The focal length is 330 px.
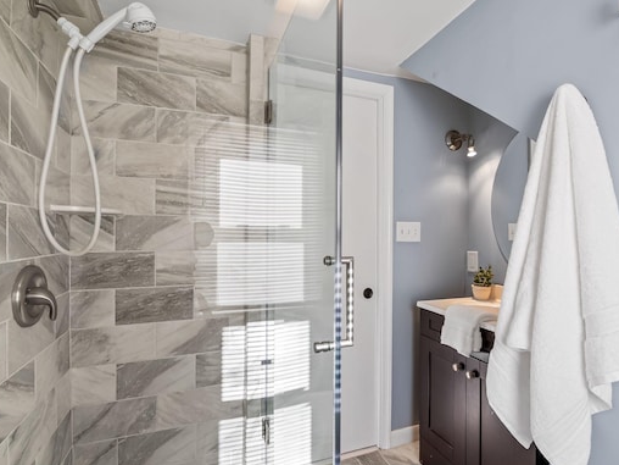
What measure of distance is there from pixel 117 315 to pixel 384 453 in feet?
5.36

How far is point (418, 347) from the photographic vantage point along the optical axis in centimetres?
199

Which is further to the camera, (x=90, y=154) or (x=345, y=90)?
(x=345, y=90)

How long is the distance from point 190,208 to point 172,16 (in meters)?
0.85

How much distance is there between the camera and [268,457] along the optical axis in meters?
1.41

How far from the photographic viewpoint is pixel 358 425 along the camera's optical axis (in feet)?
6.24

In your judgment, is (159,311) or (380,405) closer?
(159,311)

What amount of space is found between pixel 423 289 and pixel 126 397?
167 centimetres

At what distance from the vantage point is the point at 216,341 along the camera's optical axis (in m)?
1.62

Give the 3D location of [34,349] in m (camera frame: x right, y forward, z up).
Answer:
(-0.91, 1.09, -0.39)

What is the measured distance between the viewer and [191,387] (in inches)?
62.0

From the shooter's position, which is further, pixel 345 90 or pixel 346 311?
pixel 345 90

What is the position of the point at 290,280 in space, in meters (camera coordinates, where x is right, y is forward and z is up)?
(-0.07, 1.32, -0.19)

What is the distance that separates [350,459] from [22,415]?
1.57 m

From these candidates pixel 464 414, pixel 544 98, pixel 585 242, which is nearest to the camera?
pixel 585 242

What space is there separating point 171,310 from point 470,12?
6.10ft

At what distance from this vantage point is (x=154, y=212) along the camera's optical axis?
154 cm

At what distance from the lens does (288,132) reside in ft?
4.51

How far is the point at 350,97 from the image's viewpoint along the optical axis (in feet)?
6.35

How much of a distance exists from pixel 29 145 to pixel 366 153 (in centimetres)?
153

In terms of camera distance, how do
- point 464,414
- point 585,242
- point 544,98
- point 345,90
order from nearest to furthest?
point 585,242
point 544,98
point 464,414
point 345,90

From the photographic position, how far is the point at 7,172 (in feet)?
3.12

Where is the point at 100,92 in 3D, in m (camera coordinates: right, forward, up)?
(-0.92, 1.49, 0.62)
